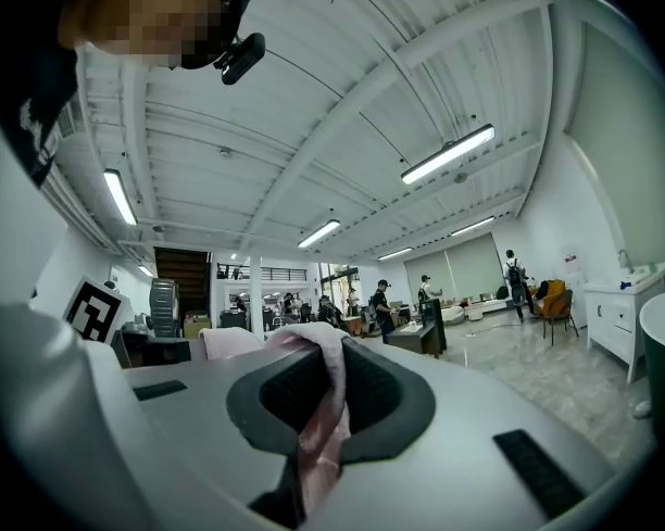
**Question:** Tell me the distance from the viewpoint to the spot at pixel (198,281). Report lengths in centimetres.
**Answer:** It's roughly 373.1 cm from the lens.

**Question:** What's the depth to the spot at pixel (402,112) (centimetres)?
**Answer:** 120.4 cm or so.

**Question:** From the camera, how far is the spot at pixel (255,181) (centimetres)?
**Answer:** 198.3 cm.

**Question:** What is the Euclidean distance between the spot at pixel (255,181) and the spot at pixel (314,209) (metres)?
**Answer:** 1.103 m or so.

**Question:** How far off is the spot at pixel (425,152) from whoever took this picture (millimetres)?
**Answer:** About 1704 mm.

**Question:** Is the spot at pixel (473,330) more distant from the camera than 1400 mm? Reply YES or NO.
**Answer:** YES.

